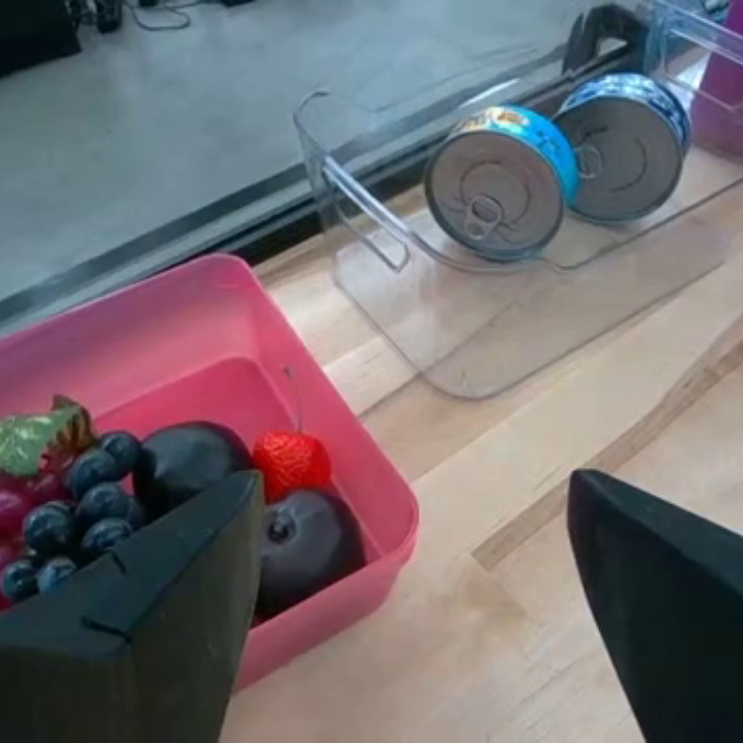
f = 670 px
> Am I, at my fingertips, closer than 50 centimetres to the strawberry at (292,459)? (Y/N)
Y
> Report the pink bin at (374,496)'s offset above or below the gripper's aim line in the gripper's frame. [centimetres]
The gripper should go 8.8 centimetres down.
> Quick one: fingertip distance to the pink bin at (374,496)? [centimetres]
Something like 17.5 centimetres.
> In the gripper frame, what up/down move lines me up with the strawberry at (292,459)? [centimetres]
Go 7.7 centimetres down.
